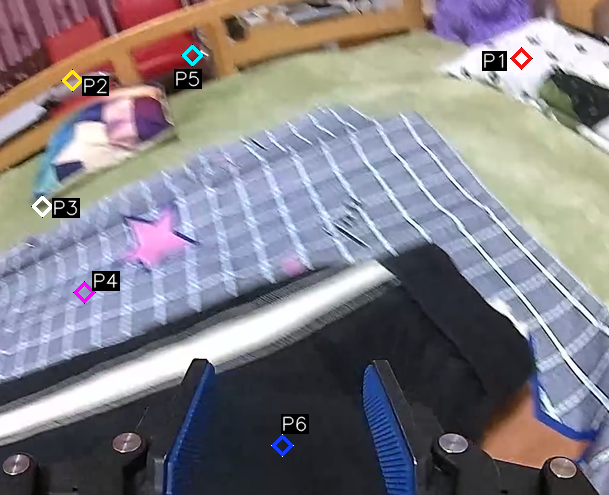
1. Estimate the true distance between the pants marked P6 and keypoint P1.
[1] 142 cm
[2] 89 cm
2
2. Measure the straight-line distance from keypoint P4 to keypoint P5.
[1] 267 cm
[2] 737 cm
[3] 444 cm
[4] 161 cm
4
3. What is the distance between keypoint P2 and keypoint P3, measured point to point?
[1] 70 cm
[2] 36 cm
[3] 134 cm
3
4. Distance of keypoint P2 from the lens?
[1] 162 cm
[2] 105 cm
1
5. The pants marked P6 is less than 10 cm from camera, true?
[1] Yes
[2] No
2
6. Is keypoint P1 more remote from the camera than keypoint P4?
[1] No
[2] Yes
2
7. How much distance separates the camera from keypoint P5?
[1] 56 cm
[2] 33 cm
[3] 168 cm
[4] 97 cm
3
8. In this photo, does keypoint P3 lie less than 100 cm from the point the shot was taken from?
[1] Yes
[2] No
1
